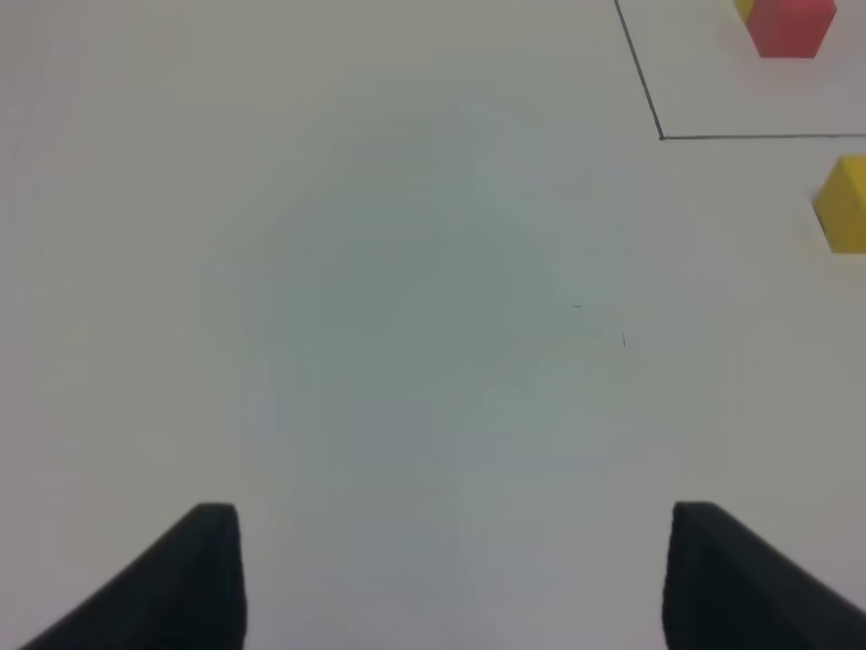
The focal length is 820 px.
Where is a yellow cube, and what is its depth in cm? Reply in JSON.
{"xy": [846, 203], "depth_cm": 45.3}
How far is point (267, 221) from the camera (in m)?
0.459
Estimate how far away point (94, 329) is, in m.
0.413
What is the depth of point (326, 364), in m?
0.406
